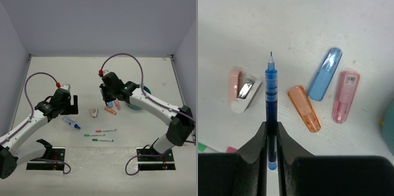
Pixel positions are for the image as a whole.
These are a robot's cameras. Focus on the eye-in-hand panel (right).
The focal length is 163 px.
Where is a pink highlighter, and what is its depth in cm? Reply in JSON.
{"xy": [344, 102], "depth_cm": 25.5}
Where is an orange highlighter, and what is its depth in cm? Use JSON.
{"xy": [304, 108], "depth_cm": 26.3}
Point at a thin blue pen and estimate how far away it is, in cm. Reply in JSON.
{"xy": [271, 95], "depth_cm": 12.3}
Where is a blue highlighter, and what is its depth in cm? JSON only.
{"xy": [324, 73], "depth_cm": 24.7}
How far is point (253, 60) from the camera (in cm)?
26.7
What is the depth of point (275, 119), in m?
0.14
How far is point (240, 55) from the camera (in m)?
0.27
